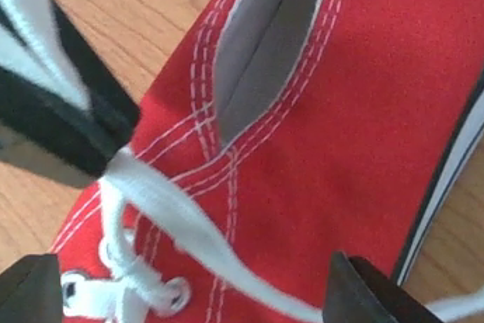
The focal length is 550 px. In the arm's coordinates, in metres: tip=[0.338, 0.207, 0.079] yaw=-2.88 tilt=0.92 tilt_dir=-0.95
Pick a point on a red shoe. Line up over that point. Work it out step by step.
Red shoe: at (368, 79)
Where the gripper would land: (248, 293)
Offset right in the image ≈ 0.031 m
Offset up in the image ≈ 0.045 m
Image right, in the arm's axes = (cos(yaw), sin(yaw)) = (cos(-2.88), sin(-2.88)) = (-0.966, -0.259)
Image up, in the arm's axes = (-sin(yaw), cos(yaw)) = (0.259, -0.966)
Move = offset right * image right + offset up * image up = 0.031 * (-0.966, -0.259) + 0.045 * (0.259, -0.966) = (-0.018, -0.051) m
Target = tip + move = (0.338, 0.207) + (-0.018, -0.051) = (0.320, 0.156) m
Length of the move = sqrt((-0.018)^2 + (-0.051)^2) = 0.054 m
Lined up before moving (within 0.02 m)? 0.054 >= 0.02, so no
